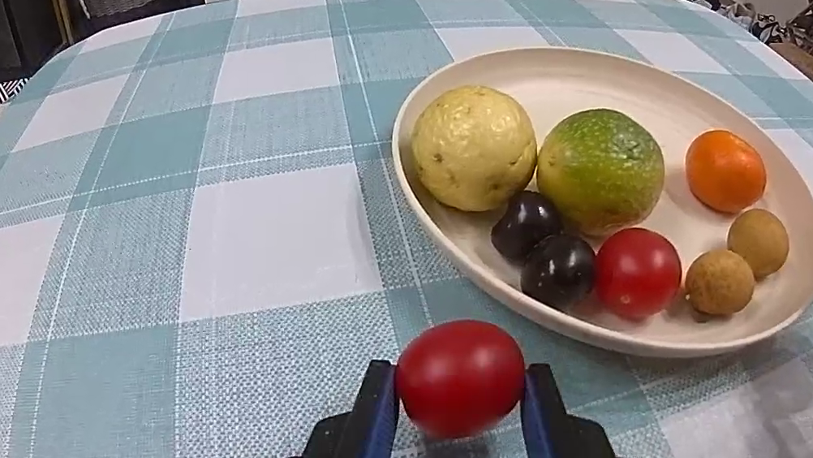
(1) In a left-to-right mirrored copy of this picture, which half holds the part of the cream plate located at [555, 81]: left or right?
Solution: Left.
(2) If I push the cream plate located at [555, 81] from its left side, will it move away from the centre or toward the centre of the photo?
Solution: Away from the centre.
